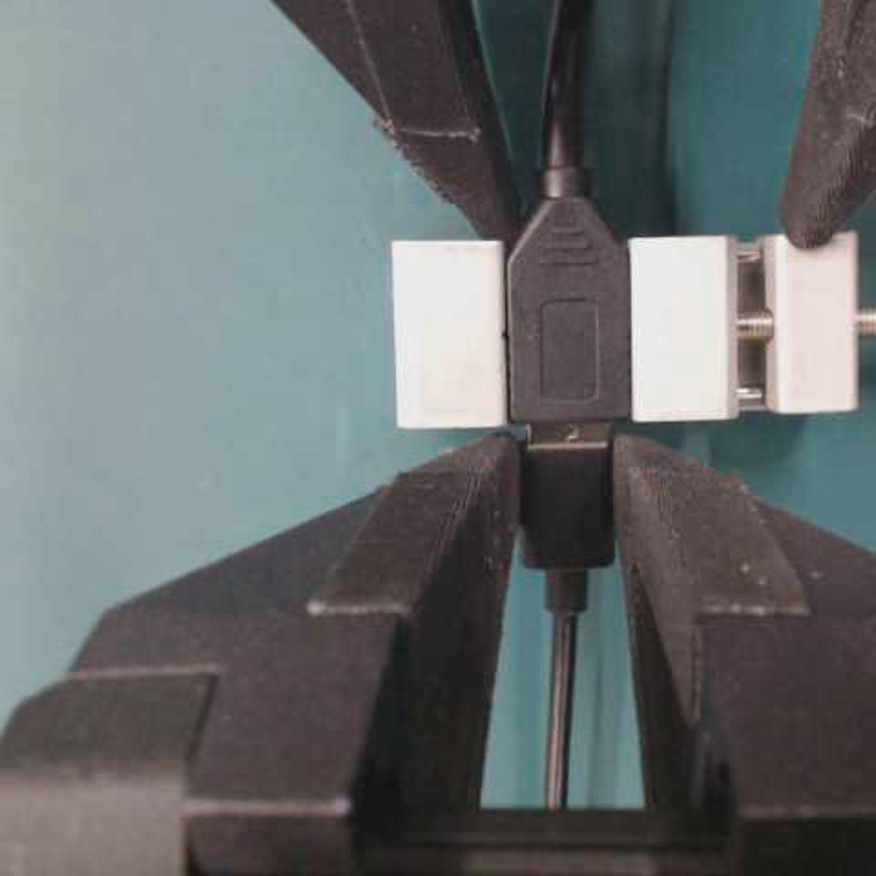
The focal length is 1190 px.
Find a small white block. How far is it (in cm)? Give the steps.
Position in the image: (448, 281)
Opposite edges: (447, 242), (451, 426)
Size in the image = √((451 − 447)² + (426 − 242)²) = 184 px
Real size ≈ 2.5 cm
Distance = focal length × real size / size in the image = 1190 × 2.5 / 184 = 16.2 cm
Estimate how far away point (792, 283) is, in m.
0.15
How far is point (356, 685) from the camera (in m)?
0.08
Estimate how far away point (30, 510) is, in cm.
16.2
